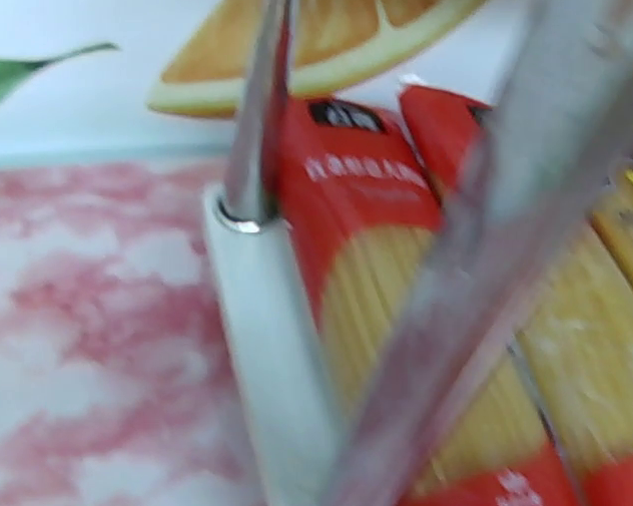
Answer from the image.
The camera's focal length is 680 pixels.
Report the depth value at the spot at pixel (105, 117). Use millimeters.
434 millimeters from the camera.
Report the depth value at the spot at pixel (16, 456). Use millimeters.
291 millimeters from the camera.
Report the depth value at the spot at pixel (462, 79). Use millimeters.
454 millimeters from the camera.
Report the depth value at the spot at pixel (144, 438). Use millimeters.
308 millimeters from the camera.
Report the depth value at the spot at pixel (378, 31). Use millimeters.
417 millimeters from the camera.
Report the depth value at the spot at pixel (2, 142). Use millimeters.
423 millimeters from the camera.
